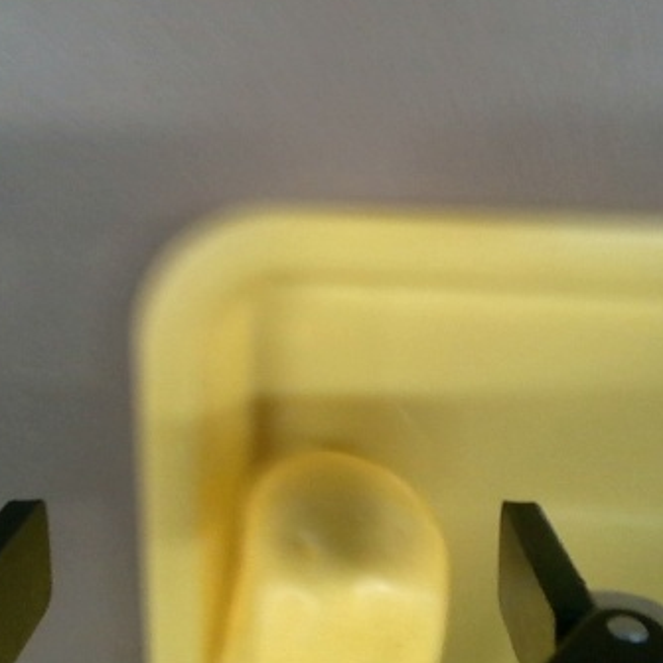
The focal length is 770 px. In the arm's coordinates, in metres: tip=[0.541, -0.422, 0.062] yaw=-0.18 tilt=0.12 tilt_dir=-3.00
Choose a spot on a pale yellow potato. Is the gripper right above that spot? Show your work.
Pale yellow potato: pixel (332, 589)
Going straight down, the gripper lands at: (314, 439)
Offset right in the image ≈ 0.009 m
Offset up in the image ≈ -0.028 m
Image right, in the arm's axes = (cos(yaw), sin(yaw)) = (cos(-0.18), sin(-0.18)) = (0.984, -0.179)
Image up, in the arm's axes = (-sin(yaw), cos(yaw)) = (0.179, 0.984)
Move = offset right × image right + offset up × image up = 0.009 × (0.984, -0.179) + (-0.028) × (0.179, 0.984) = (0.004, -0.029) m
Goal = tip + move = (0.541, -0.422) + (0.004, -0.029) = (0.545, -0.451) m
Length of the move = √(0.004² + (-0.029)²) = 0.029 m
Lined up (within 0.02 m)? 0.029 ≥ 0.02, so no
